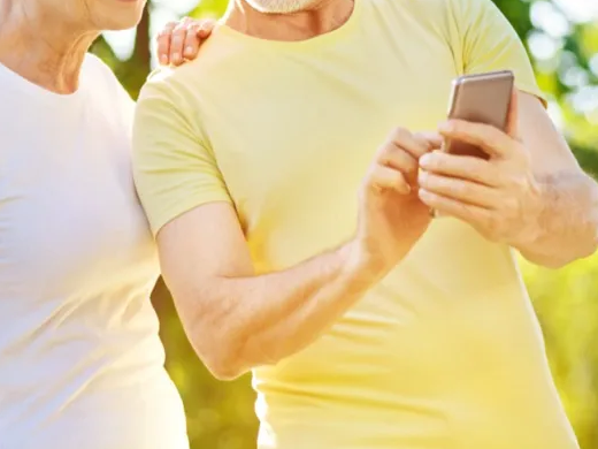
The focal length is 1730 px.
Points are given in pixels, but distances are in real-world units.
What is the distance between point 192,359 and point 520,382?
7.15 metres

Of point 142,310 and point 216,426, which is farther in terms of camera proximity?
point 216,426

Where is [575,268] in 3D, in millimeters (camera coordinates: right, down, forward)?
(2710, 434, 17087)

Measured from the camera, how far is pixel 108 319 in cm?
319

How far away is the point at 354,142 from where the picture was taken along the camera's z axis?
3.00 meters

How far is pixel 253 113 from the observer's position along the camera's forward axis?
306cm

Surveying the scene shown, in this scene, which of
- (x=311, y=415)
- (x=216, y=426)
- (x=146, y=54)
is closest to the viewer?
(x=311, y=415)

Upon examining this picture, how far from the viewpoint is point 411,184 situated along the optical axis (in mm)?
2577

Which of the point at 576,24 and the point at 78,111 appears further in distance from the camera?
the point at 576,24

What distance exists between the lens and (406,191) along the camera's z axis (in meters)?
2.57

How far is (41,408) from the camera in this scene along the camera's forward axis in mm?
3085

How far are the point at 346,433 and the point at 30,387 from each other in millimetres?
590

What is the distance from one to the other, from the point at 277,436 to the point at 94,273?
1.49ft

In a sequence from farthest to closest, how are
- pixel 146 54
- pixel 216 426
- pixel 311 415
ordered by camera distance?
pixel 216 426, pixel 146 54, pixel 311 415

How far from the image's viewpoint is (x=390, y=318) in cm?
292

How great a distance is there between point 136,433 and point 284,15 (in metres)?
0.82

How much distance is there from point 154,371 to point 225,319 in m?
0.56

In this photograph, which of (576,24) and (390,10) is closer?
(390,10)

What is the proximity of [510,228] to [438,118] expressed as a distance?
18.0 inches

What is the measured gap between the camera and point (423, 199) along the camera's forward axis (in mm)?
2510

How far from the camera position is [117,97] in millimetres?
3488

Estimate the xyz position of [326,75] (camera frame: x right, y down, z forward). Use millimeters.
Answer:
(48, -265, 3074)

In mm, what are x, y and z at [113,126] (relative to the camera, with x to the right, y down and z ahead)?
(-361, -191, 3350)
